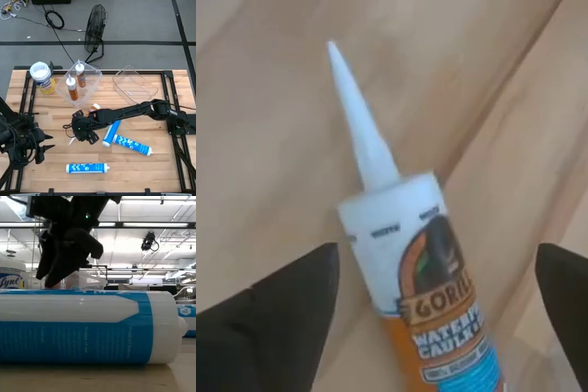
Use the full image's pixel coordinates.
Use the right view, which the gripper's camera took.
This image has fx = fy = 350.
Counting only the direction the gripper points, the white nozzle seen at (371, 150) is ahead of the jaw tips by 6 cm.
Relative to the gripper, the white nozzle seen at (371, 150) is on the left.
